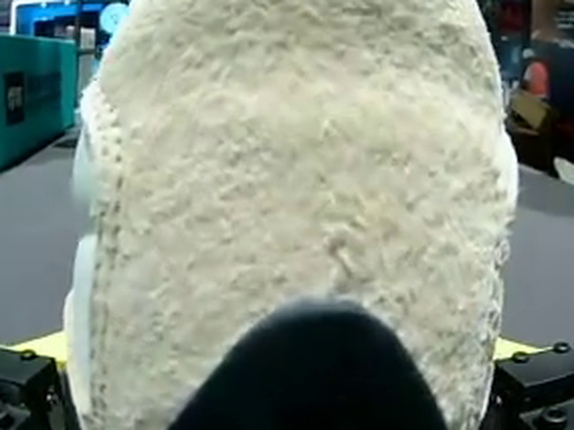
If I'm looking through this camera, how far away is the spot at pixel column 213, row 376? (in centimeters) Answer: 4.8 cm
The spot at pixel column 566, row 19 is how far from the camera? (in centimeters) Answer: 329.2 cm
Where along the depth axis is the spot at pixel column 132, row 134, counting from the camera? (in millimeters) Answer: 50 mm
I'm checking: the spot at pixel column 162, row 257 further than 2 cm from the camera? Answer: yes
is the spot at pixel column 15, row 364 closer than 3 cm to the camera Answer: no
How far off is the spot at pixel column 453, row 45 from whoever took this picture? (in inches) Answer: 2.1 in
